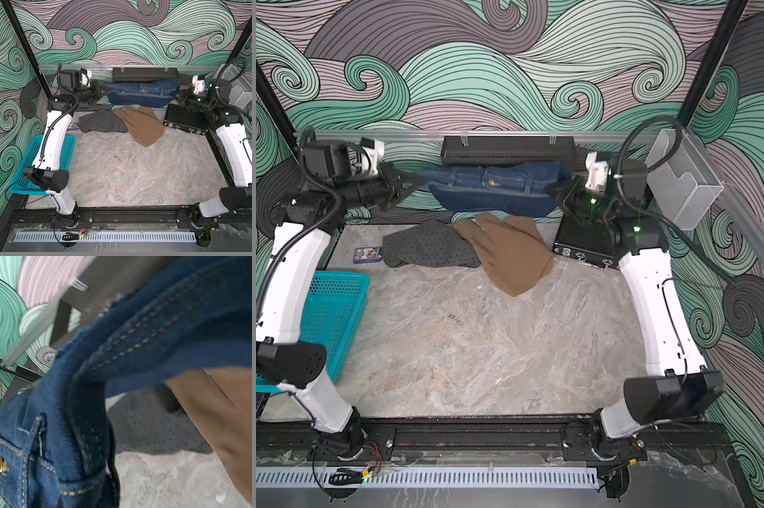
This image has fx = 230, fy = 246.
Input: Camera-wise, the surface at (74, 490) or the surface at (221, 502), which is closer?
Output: surface at (74, 490)
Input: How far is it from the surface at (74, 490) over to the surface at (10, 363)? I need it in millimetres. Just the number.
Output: 770
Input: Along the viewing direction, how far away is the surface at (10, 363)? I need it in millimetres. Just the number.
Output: 733
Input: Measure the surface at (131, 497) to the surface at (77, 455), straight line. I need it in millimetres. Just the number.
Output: 589
